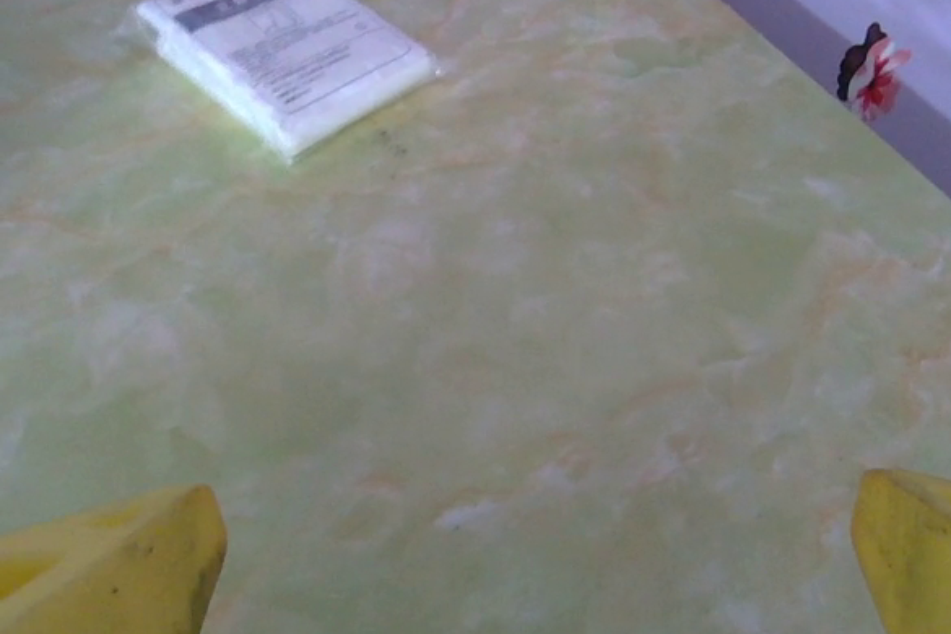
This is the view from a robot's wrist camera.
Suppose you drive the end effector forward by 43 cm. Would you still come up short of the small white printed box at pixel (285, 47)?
No.
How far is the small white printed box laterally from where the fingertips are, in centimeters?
Approximately 9 cm left.
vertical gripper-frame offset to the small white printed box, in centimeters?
Should be 5 cm up.
